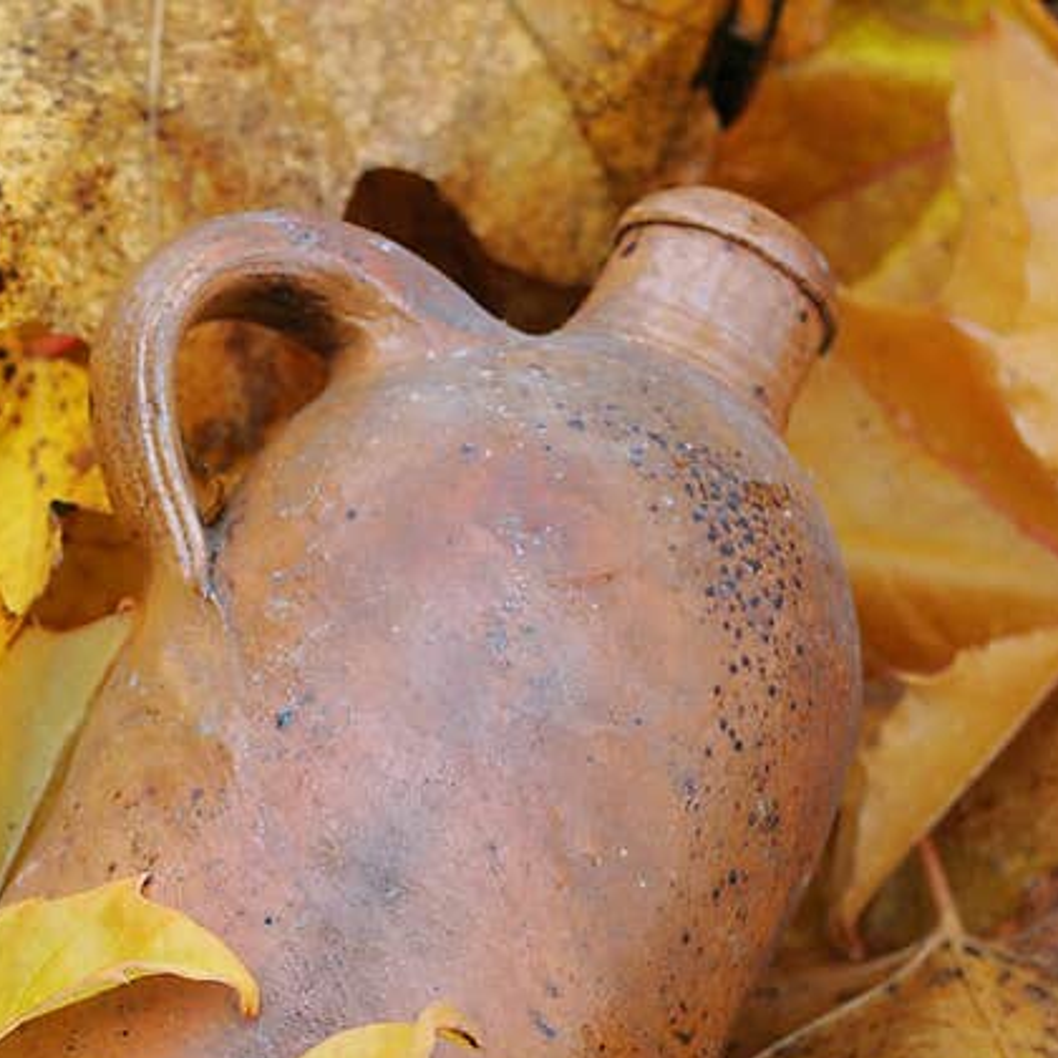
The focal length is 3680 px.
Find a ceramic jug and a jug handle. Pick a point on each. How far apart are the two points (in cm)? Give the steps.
Ceramic jug: pixel (444, 764), depth ~ 48.7 cm
Jug handle: pixel (255, 288), depth ~ 51.6 cm
Offset across the image ~ 7.2 cm
Depth offset = 51.6 - 48.7 = 2.9 cm
Straight-line distance = sqrt(offset across the image**2 + depth offset**2) = sqrt(7.2**2 + 2.9**2) = 7.8 cm
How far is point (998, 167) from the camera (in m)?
0.607
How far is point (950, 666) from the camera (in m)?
0.612
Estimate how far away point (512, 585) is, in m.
0.493
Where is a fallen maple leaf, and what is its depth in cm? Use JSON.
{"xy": [1041, 416], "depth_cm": 59.5}
